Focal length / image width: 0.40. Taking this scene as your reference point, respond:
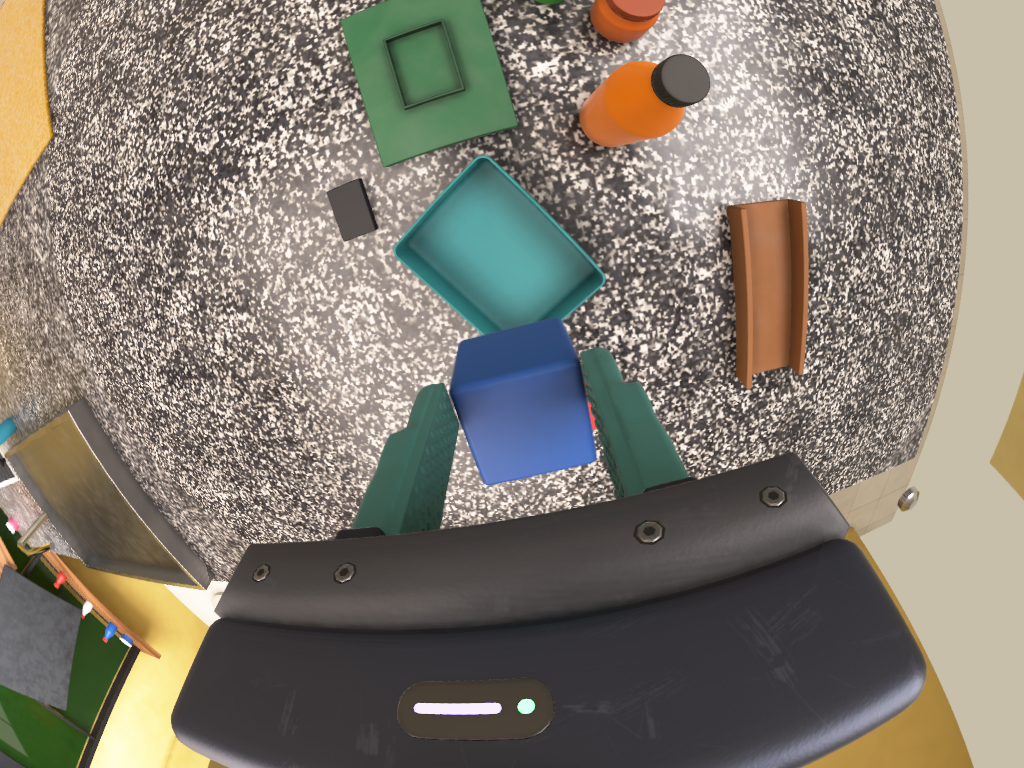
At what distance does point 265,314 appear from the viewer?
1.488 ft

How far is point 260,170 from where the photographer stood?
1.203 ft

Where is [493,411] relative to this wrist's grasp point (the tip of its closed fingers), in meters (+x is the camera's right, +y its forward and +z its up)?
(-0.009, 0.002, -0.008)

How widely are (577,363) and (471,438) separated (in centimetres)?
5.0

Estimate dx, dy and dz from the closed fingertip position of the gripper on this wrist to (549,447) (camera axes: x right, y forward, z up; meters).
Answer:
(0.013, 0.011, -0.023)

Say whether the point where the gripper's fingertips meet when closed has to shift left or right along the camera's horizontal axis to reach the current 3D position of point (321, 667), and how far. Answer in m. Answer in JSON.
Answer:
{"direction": "left", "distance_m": 0.029}

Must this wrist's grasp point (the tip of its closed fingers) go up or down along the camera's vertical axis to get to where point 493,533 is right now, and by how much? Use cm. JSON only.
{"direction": "down", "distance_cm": 2.2}

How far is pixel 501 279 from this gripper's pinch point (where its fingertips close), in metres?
0.302

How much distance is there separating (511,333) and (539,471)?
0.062 m

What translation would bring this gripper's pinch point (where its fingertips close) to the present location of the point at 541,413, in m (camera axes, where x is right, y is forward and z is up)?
(0.009, 0.003, -0.009)

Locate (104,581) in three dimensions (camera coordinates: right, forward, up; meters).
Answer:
(-2.869, 1.640, -1.390)

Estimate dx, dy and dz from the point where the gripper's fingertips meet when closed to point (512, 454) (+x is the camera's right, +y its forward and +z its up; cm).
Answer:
(-0.2, 1.1, -2.6)

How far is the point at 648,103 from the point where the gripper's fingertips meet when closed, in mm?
197

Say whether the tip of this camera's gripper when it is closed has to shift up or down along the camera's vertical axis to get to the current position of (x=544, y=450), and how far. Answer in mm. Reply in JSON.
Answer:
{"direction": "down", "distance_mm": 25}

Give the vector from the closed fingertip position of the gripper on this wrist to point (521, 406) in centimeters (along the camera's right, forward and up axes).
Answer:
(0.2, 0.1, -0.6)

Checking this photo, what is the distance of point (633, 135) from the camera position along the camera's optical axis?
248mm

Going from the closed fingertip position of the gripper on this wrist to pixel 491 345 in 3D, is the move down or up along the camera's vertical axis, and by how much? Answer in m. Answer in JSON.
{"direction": "up", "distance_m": 0.019}

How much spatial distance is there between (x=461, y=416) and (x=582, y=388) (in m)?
0.047

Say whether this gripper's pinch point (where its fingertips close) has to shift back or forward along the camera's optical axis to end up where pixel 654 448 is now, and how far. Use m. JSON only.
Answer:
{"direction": "back", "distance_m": 0.063}

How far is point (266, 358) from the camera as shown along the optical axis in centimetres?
48.4
